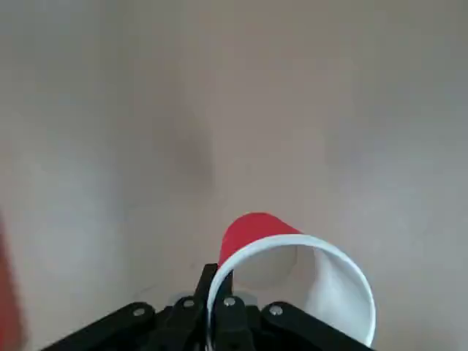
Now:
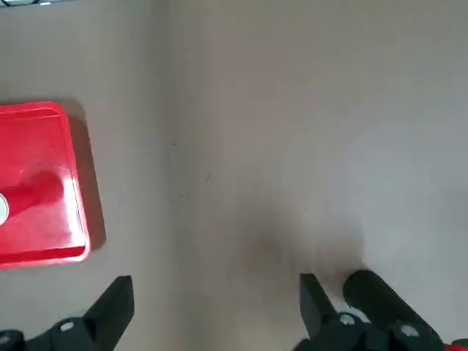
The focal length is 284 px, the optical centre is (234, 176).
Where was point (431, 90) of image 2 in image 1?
out of view
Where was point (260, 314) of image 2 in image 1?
out of view
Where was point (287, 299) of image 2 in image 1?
out of view
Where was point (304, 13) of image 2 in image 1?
out of view
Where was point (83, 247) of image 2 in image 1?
out of view
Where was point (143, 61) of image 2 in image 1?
[89, 45]
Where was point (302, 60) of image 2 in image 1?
[393, 50]
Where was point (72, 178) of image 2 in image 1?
out of view
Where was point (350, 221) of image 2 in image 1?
[448, 336]
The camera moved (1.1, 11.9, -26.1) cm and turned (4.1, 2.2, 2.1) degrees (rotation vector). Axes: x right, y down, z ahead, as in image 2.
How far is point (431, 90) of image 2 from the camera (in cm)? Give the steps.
In image 1: out of view, so can't triangulate
Depth by eye ≈ 56.8 cm
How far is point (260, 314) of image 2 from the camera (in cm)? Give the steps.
In image 1: out of view, so can't triangulate
Depth by eye ≈ 64.2 cm
